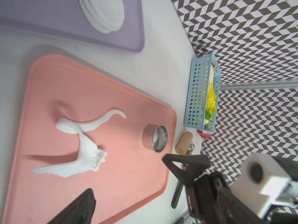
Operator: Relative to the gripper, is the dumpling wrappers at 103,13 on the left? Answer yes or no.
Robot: Yes.
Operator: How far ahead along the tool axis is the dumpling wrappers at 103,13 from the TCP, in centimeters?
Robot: 19.1 centimeters.
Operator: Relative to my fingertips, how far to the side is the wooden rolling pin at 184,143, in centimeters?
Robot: 15.6 centimeters to the right.
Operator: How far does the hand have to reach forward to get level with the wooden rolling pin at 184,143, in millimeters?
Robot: 347 millimeters.
